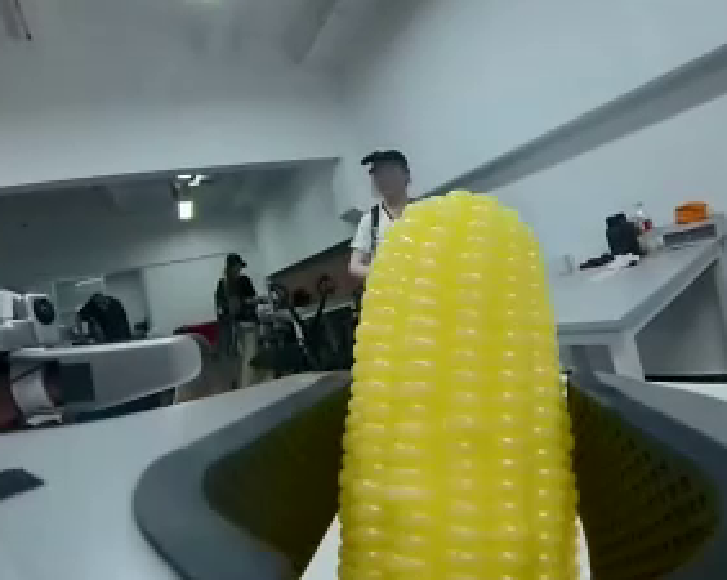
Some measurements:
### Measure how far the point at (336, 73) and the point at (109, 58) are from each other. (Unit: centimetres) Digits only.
217.4

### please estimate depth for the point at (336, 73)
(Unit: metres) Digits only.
3.698

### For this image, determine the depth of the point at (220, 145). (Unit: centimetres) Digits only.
324.6

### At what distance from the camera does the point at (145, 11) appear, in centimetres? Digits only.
263.0

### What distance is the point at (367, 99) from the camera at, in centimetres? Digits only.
333.7

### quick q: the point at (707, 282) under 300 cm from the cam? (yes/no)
Yes

